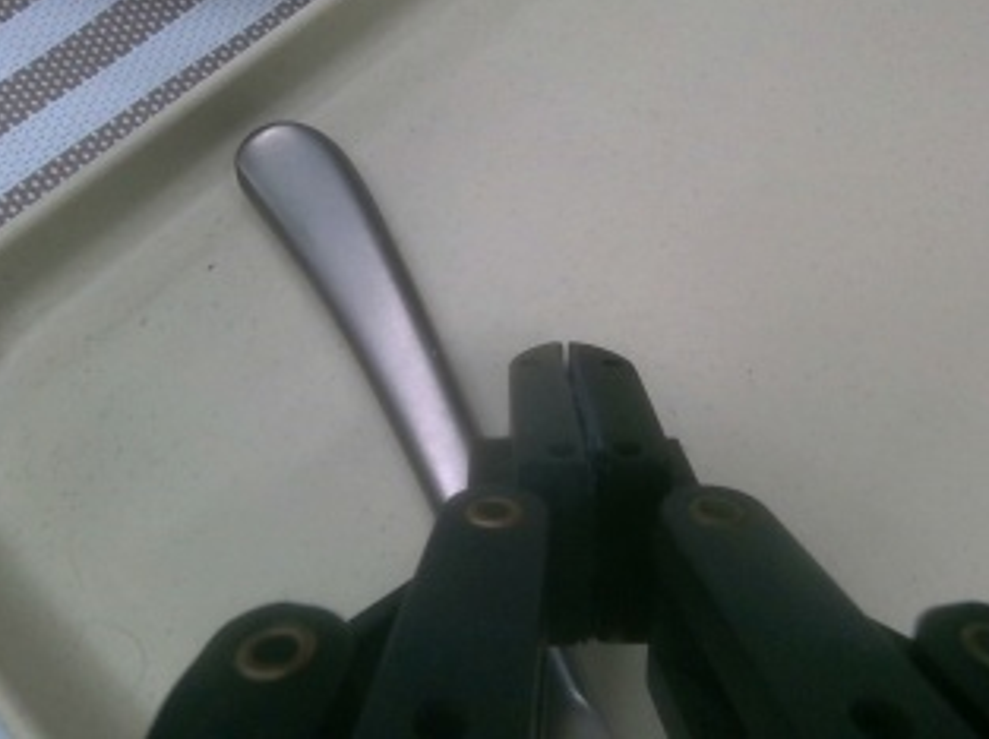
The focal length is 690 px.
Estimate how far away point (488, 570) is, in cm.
6.2
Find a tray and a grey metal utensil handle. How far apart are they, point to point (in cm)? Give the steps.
Tray: pixel (804, 191), depth ≈ 13.0 cm
Grey metal utensil handle: pixel (301, 181), depth ≈ 12.1 cm
Difference across the image ≈ 9.3 cm
Depth difference = 13.0 − 12.1 = 0.9 cm
Total distance = √(difference across the image² + depth difference²) = √(9.3² + 0.9²) = 9.3 cm
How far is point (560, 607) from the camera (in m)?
0.076
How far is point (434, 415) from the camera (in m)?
0.103
